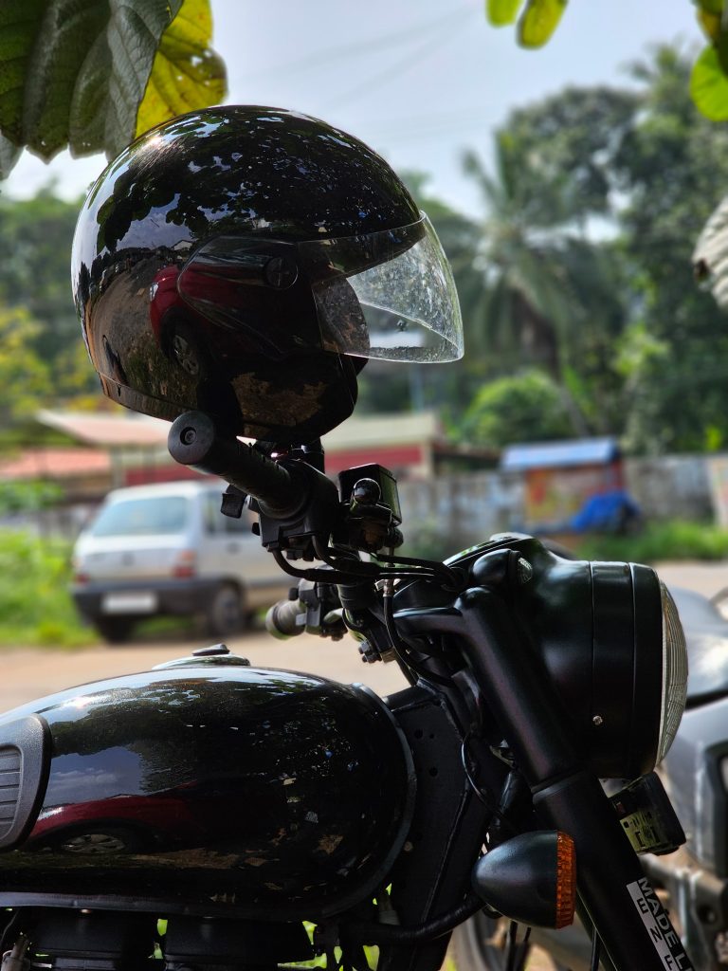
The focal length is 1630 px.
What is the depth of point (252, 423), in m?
1.49
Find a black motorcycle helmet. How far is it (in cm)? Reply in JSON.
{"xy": [255, 272], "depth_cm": 143.5}
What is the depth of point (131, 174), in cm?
149.9
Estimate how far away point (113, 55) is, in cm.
161.5
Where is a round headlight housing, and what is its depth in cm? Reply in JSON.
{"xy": [608, 654], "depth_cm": 144.5}
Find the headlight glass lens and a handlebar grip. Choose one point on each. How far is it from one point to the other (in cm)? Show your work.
Headlight glass lens: pixel (671, 673), depth ≈ 146.7 cm
Handlebar grip: pixel (233, 463), depth ≈ 135.4 cm
Gap across the image ≈ 42.8 cm
Depth gap = 146.7 − 135.4 = 11.3 cm
Distance = √(gap across the image² + depth gap²) = √(42.8² + 11.3²) = 44.3 cm
